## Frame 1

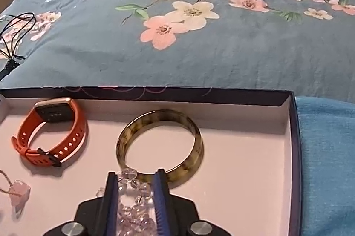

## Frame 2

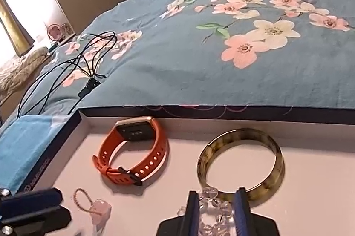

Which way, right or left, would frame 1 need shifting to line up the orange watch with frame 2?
right
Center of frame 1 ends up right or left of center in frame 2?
right
